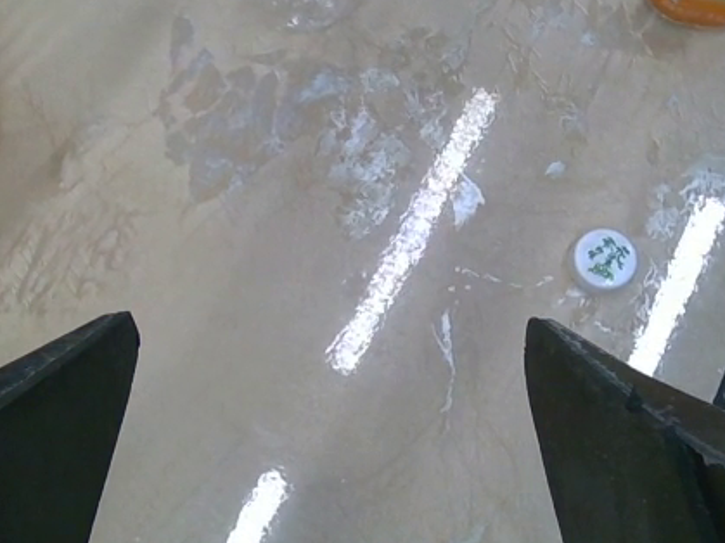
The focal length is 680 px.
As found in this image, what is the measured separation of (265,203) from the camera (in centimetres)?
34.9

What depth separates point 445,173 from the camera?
34.2cm

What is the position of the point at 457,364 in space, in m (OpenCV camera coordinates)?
(0.045, 0.043, 0.321)

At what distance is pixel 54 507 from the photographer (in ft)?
0.367

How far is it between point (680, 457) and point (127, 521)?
298 millimetres

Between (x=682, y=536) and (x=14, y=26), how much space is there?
1.426 ft

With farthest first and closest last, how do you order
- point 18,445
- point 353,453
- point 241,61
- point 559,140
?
1. point 241,61
2. point 559,140
3. point 353,453
4. point 18,445

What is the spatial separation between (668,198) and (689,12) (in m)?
0.095

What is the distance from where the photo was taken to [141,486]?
12.77 inches

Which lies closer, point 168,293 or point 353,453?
point 353,453

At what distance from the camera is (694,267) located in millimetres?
319

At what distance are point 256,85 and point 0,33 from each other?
0.544 feet

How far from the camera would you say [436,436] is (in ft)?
1.033

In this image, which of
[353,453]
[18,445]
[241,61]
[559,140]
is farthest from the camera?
[241,61]

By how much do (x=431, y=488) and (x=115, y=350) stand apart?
20.8 cm

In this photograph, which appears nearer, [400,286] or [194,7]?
[400,286]

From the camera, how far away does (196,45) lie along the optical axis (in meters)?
0.375

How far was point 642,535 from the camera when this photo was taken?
0.091m

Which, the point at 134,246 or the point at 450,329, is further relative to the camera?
the point at 134,246

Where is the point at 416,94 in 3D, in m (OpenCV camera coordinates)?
(0.029, -0.095, 0.354)

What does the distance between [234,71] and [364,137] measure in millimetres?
85

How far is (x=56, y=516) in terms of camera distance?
11.3 centimetres

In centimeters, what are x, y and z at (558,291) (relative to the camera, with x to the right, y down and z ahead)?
(9.3, 0.9, 32.3)
